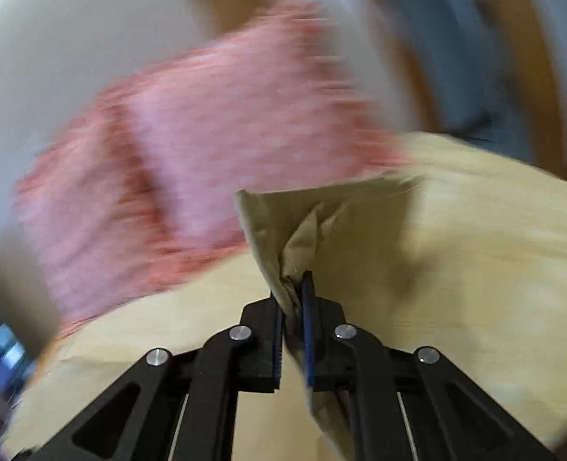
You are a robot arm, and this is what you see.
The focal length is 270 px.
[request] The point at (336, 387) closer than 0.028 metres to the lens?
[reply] no
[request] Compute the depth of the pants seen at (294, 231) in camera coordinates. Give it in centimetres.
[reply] approx. 13.0 centimetres
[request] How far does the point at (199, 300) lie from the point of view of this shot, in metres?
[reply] approx. 0.367 metres
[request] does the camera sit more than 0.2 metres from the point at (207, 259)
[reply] yes
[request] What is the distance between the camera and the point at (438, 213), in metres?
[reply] approx. 0.263 metres
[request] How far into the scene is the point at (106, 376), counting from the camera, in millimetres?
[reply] approx. 293 millimetres
